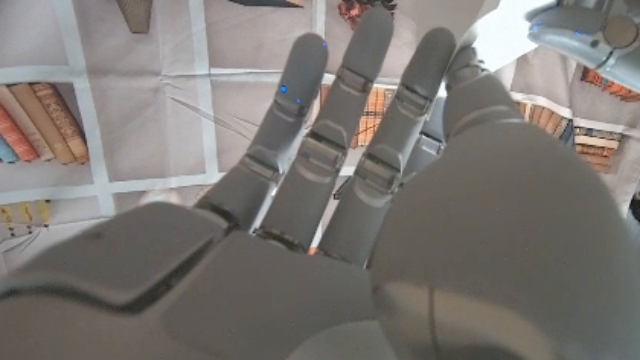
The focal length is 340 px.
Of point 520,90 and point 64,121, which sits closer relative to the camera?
point 64,121

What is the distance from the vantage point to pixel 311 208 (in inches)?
4.20

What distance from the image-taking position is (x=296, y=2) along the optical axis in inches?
20.71

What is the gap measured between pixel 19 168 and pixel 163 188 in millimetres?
174

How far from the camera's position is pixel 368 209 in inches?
4.49

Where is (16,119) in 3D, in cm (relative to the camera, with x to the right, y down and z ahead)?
(-39.4, -7.4, 52.2)

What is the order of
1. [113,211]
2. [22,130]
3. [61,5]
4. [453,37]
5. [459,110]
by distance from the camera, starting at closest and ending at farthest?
[459,110] → [453,37] → [61,5] → [22,130] → [113,211]

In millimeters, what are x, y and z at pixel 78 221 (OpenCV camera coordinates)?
(-361, 59, 590)

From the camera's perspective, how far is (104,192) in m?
0.58

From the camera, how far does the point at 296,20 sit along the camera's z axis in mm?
535

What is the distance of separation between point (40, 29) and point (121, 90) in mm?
100

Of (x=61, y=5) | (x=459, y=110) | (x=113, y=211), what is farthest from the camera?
(x=113, y=211)

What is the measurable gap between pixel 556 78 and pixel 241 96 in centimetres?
64.9

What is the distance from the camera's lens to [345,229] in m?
0.11

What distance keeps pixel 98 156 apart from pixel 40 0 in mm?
190

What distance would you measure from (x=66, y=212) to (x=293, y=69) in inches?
23.14

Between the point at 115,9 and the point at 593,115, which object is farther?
the point at 593,115

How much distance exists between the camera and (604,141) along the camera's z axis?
2.408 ft

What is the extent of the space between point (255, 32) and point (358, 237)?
1.598 feet

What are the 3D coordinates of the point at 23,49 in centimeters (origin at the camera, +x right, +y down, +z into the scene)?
(-36.4, -15.2, 49.3)

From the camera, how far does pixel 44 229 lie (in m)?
0.59

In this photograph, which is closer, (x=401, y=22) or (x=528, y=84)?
(x=401, y=22)

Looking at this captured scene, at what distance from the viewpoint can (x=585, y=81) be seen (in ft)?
2.23
